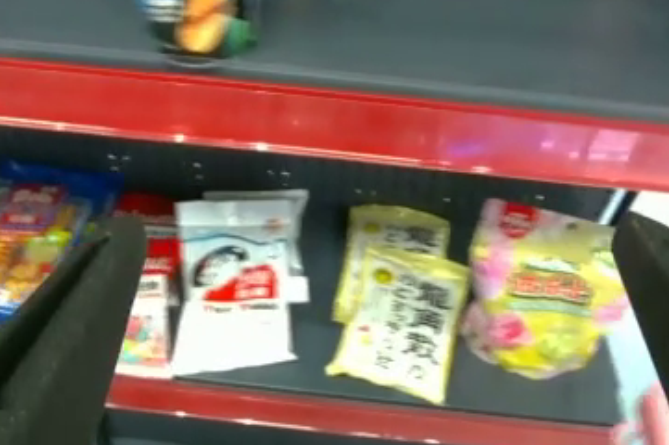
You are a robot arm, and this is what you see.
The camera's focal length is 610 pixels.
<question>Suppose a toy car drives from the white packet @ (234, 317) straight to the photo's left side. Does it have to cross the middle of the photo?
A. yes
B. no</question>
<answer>B</answer>
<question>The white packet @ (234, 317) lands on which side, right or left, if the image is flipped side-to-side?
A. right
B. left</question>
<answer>A</answer>
